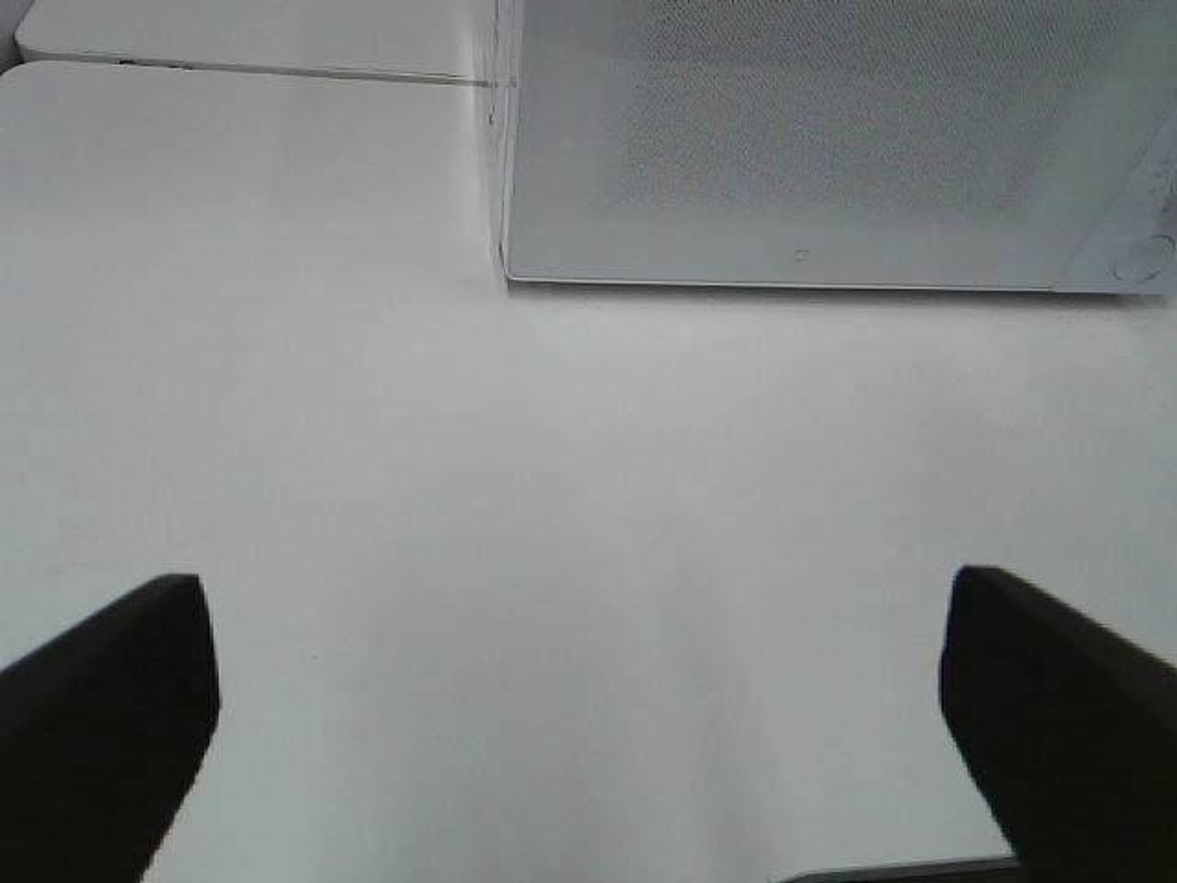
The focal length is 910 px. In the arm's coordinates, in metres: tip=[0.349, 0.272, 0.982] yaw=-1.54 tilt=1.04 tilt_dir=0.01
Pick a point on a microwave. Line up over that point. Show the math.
Microwave: pixel (970, 146)
Going straight down, the gripper lands: below the picture
Error right in the picture ≈ 0.206 m
Error up in the picture ≈ 0.342 m
Picture right, in the arm's axes = (cos(yaw), sin(yaw)) = (cos(-1.54), sin(-1.54)) = (0.031, -1.000)
Picture up, in the arm's axes = (-sin(yaw), cos(yaw)) = (1.000, 0.031)
Move = error right · picture right + error up · picture up = 0.206 · (0.031, -1.000) + 0.342 · (1.000, 0.031) = (0.348, -0.195) m
New position = tip + move = (0.349, 0.272) + (0.348, -0.195) = (0.697, 0.077) m
Distance to move = √(0.348² + (-0.195)²) = 0.399 m
Lined up before moving (within 0.02 m)? 0.399 ≥ 0.02, so no
